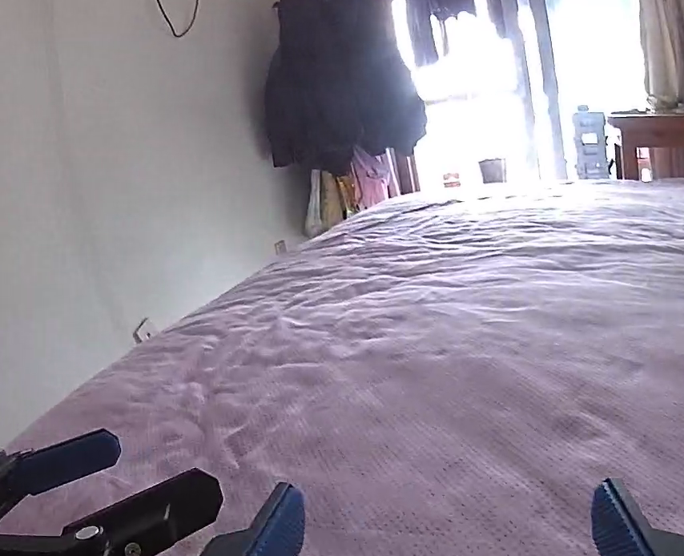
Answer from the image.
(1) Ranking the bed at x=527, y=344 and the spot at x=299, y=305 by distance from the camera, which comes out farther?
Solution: the spot at x=299, y=305
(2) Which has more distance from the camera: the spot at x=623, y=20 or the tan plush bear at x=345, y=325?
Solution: not in view
